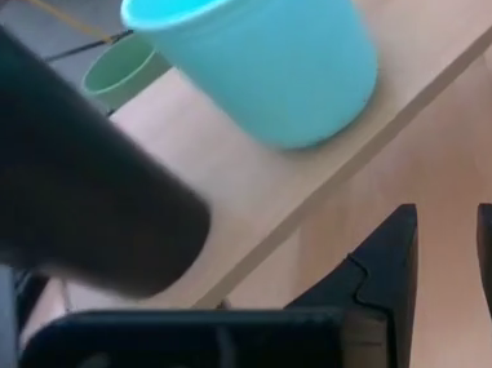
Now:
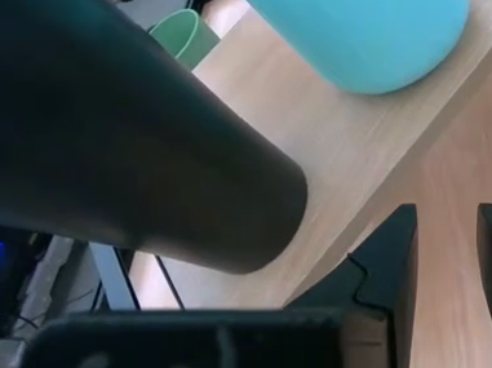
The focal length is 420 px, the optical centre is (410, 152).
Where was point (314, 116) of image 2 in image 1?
[236, 154]
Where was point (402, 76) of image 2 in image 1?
[311, 133]
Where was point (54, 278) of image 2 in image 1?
out of view
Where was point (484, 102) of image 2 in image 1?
[417, 153]
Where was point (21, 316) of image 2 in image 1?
out of view
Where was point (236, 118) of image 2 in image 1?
[153, 152]
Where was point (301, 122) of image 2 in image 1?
[224, 157]
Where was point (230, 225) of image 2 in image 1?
[129, 249]
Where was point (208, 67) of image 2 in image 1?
[154, 91]
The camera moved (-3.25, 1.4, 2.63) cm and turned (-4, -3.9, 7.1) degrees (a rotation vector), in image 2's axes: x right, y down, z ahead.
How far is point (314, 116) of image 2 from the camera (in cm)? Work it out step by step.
In image 1: (236, 154)
Lens distortion: small
Without the rotation = (236, 154) rotated by (4, 3.9, -7.1) degrees = (268, 144)
Parallax in x = 268 − 314 = -46 px
Pixels from centre = 268 − 410 = -142 px
Depth = (focal length × move right − pixels from centre × move ahead) ÷ parallax = (420 × (-3.25) − (-142) × 2.63) ÷ (-46) = (-1365 − (-373.46)) ÷ (-46) = -991.54 ÷ (-46) = 21.6 cm
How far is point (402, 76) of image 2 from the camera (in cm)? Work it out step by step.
In image 1: (311, 133)
Lens distortion: small
Without the rotation = (311, 133) rotated by (4, 3.9, -7.1) degrees = (337, 115)
Parallax in x = 337 − 402 = -65 px
Pixels from centre = 337 − 410 = -73 px
Depth = (focal length × move right − pixels from centre × move ahead) ÷ parallax = (420 × (-3.25) − (-73) × 2.63) ÷ (-65) = (-1365 − (-191.99)) ÷ (-65) = -1173.01 ÷ (-65) = 18.0 cm
